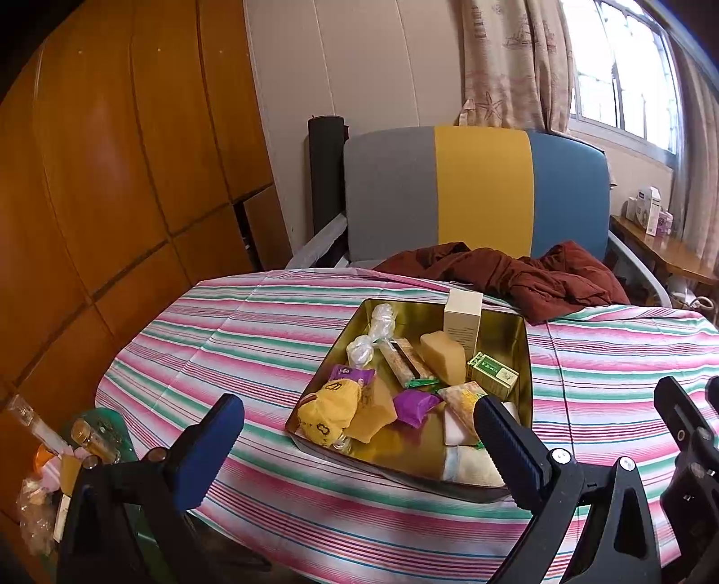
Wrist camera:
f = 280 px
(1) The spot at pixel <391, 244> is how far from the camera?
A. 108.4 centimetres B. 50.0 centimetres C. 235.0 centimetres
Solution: A
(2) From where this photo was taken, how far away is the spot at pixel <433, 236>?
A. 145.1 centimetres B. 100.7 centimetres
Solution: B
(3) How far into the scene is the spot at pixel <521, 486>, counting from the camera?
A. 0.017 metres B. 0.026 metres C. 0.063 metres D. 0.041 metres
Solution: C
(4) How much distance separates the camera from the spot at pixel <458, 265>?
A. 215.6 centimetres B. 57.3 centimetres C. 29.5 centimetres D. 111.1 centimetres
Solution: B
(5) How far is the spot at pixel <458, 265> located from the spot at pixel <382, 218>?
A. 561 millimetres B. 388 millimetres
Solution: A
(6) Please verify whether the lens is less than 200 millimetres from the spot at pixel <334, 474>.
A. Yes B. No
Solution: B
